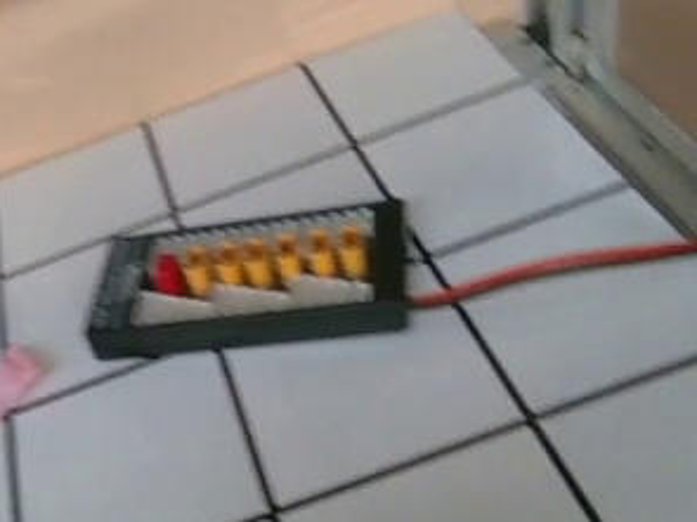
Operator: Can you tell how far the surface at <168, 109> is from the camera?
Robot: approx. 55.9 cm
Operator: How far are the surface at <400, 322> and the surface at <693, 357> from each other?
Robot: approx. 10.8 cm
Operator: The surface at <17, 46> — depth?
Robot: approx. 50.8 cm
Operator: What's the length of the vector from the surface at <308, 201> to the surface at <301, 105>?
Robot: approx. 8.7 cm
